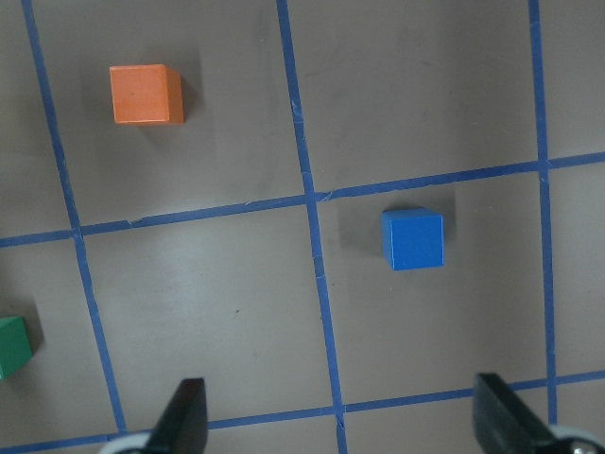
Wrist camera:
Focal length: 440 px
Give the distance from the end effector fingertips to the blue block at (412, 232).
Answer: ~10.4 inches
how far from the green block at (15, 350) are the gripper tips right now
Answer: ~17.2 inches
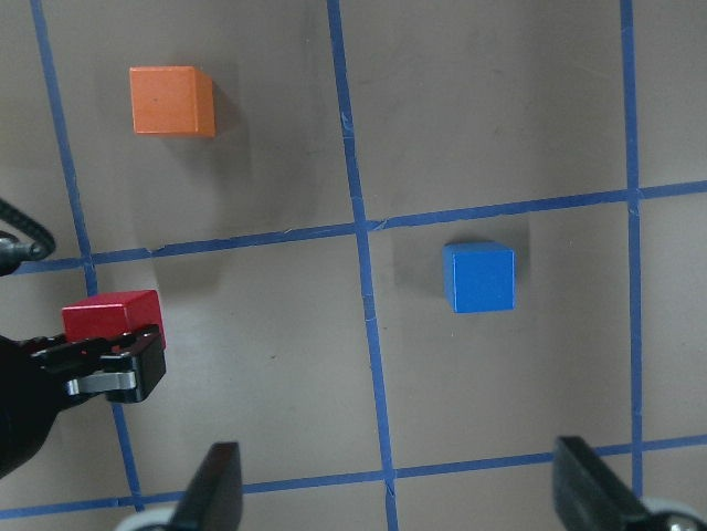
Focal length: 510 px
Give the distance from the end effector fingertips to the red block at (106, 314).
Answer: ~10.9 inches
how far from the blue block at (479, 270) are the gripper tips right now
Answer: ~10.4 inches
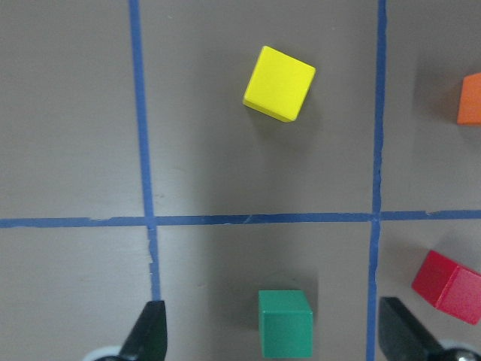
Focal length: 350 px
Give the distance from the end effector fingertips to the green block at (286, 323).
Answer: ~7.7 inches
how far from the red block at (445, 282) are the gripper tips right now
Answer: ~10.6 inches
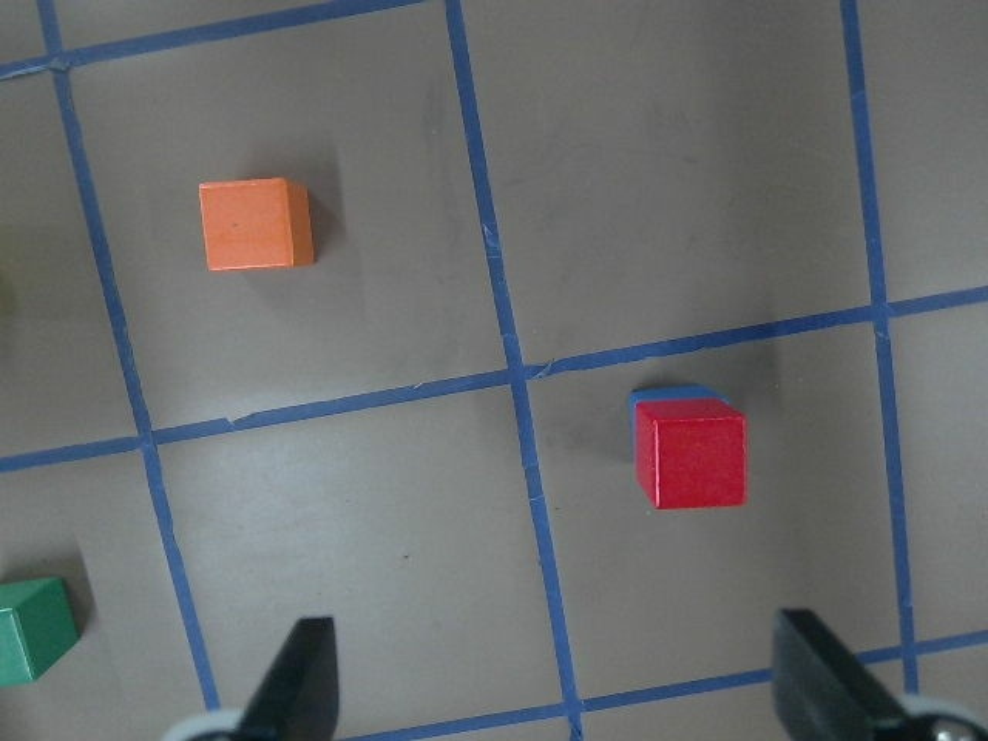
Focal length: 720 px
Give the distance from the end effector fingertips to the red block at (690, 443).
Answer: ~9.3 inches
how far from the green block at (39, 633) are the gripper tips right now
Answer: ~17.1 inches
